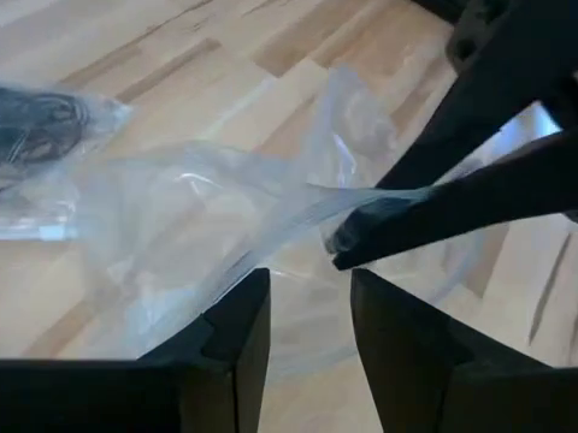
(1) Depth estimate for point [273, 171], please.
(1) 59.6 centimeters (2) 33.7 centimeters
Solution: 2
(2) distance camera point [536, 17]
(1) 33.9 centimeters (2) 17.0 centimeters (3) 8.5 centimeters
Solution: 3
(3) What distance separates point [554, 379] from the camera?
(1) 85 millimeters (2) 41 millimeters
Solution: 2
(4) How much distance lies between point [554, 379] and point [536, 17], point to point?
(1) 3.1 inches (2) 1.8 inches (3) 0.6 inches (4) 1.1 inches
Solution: 1
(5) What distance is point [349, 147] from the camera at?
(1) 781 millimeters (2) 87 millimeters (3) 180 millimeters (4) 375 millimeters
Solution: 4
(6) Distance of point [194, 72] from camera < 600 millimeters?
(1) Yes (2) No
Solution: 1
